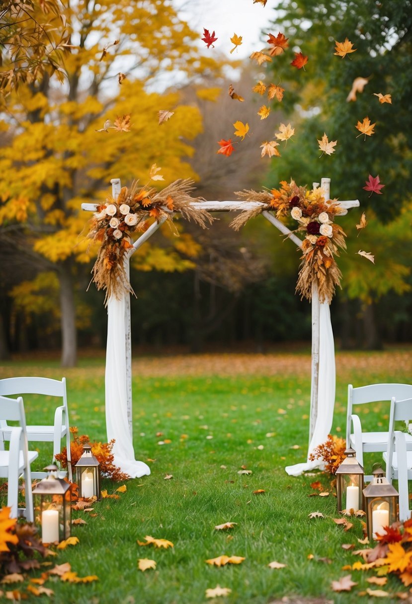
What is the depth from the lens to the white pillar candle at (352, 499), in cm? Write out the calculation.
Edge pixels: (353, 485), (352, 510)
Physical size across the view ≈ 18.9 cm
Size in the image = √((353 − 352)² + (510 − 485)²) = 25 px
Focal length ≈ 590 px
Distance = focal length × physical size ÷ size in the image = 590 × 18.9 ÷ 25 = 446.0 cm
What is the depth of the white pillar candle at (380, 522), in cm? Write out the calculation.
Edge pixels: (380, 503), (380, 535)
Physical size across the view ≈ 20.1 cm
Size in the image = 535 − 503 = 32 px
Distance = focal length × physical size ÷ size in the image = 590 × 20.1 ÷ 32 = 370.6 cm
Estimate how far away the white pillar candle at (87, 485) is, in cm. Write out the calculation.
Edge pixels: (87, 469), (88, 498)
Physical size across the view ≈ 22.5 cm
Size in the image = √((88 − 87)² + (498 − 469)²) = 29 px
Distance = focal length × physical size ÷ size in the image = 590 × 22.5 ÷ 29 = 457.8 cm
